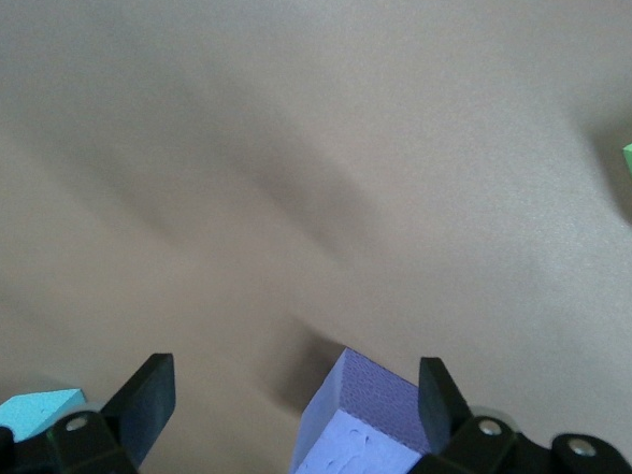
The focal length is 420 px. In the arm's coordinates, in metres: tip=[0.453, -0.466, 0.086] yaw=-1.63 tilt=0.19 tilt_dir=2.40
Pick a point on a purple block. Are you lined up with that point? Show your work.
Purple block: pixel (359, 426)
Going straight down, the gripper lands at: (325, 284)
Offset right in the picture ≈ 0.023 m
Offset up in the picture ≈ -0.053 m
Picture right, in the arm's axes = (cos(yaw), sin(yaw)) = (cos(-1.63), sin(-1.63)) = (-0.059, -0.998)
Picture up, in the arm's axes = (-sin(yaw), cos(yaw)) = (0.998, -0.059)
Move = offset right * picture right + offset up * picture up = 0.023 * (-0.059, -0.998) + (-0.053) * (0.998, -0.059) = (-0.054, -0.020) m
Target = tip + move = (0.453, -0.466) + (-0.054, -0.020) = (0.399, -0.486) m
Length of the move = sqrt((-0.054)^2 + (-0.020)^2) = 0.058 m
Lined up (within 0.02 m)? 0.058 >= 0.02, so no
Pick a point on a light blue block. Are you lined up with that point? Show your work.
Light blue block: pixel (27, 414)
Going straight down, the gripper lands at: (325, 284)
Offset right in the picture ≈ -0.205 m
Offset up in the picture ≈ -0.093 m
Picture right, in the arm's axes = (cos(yaw), sin(yaw)) = (cos(-1.63), sin(-1.63)) = (-0.059, -0.998)
Picture up, in the arm's axes = (-sin(yaw), cos(yaw)) = (0.998, -0.059)
Move = offset right * picture right + offset up * picture up = -0.205 * (-0.059, -0.998) + (-0.093) * (0.998, -0.059) = (-0.081, 0.210) m
Target = tip + move = (0.453, -0.466) + (-0.081, 0.210) = (0.372, -0.256) m
Length of the move = sqrt((-0.081)^2 + 0.210^2) = 0.225 m
Lined up (within 0.02 m)? 0.225 >= 0.02, so no
